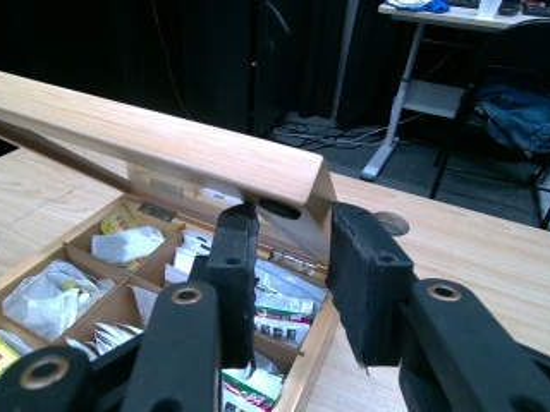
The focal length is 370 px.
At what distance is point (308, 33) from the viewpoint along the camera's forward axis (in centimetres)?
225.0

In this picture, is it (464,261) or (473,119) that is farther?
(473,119)

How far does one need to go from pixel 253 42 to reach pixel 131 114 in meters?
1.638

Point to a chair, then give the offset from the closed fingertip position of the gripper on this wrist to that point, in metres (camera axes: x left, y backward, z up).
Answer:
(518,57), offset (-0.812, -1.168, 0.509)

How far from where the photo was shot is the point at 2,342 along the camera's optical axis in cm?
23.8

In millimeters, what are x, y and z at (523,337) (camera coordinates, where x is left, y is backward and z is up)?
(-228, -349, -121)

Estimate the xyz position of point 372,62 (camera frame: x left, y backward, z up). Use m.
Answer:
(-0.564, -2.198, 0.838)

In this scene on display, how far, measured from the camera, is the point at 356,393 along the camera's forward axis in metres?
0.293

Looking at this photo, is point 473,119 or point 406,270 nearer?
point 406,270

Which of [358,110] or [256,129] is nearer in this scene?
[256,129]

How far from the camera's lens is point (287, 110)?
95.37 inches

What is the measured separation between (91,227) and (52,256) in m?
0.041

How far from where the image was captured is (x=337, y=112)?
93.80 inches

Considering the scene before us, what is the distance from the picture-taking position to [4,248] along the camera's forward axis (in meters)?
0.384

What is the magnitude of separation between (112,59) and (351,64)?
4.501 ft

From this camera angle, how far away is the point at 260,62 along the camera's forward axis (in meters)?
1.712

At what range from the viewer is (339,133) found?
2286 millimetres

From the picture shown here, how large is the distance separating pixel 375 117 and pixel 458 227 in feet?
6.884
